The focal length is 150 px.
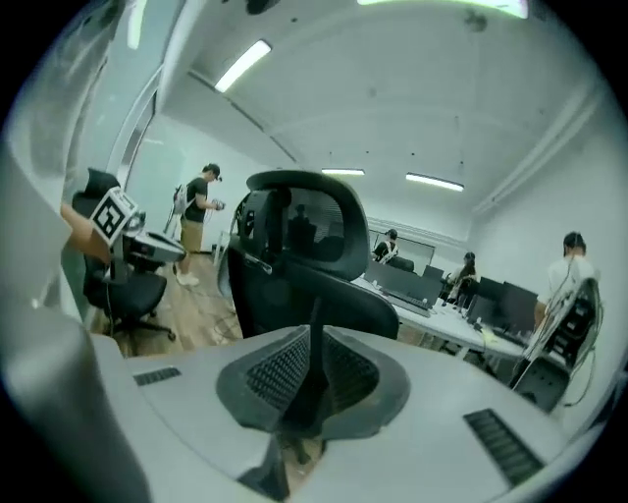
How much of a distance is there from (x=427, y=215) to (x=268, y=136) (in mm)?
4764

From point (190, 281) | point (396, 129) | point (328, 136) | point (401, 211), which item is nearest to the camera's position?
point (190, 281)

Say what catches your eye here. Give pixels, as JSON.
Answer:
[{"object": "chair", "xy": [293, 258]}]

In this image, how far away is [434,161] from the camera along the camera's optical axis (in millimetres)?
2473

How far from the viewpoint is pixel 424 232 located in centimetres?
335.5

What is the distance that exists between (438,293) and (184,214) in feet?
9.498

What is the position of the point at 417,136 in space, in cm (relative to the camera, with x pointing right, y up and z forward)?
(194.9, 220.8, 207.9)

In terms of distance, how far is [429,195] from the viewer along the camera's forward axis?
319.5cm

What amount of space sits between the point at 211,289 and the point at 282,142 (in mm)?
4109

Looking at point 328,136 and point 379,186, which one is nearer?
point 328,136

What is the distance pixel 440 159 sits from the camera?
2.329 metres

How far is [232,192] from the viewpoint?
10.281 ft

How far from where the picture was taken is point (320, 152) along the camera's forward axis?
3726mm

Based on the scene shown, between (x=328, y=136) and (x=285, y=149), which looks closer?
(x=328, y=136)

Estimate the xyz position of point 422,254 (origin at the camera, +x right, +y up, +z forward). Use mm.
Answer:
(2946, -106, 3585)

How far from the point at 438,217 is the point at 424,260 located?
1220mm

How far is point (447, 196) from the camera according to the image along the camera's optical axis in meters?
2.906

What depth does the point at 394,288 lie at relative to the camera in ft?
4.167
